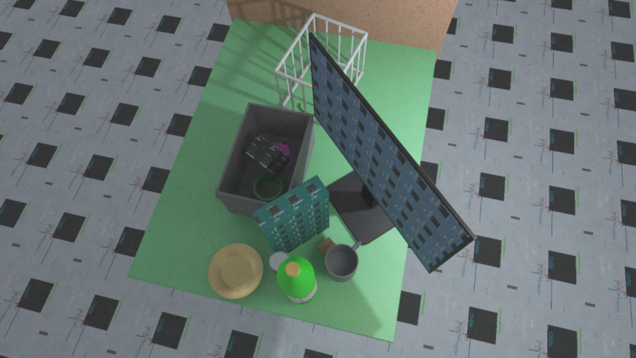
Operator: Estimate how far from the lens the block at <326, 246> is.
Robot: Roughly 1.16 meters.
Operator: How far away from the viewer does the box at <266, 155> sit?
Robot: It's 1.13 meters away.
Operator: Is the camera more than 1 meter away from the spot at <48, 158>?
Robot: yes
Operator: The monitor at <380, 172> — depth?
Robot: Roughly 0.94 meters.
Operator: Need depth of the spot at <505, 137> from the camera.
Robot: Depth: 2.28 meters.
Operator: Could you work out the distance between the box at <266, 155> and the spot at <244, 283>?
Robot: About 0.38 meters.
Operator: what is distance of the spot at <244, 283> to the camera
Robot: About 1.15 meters from the camera.
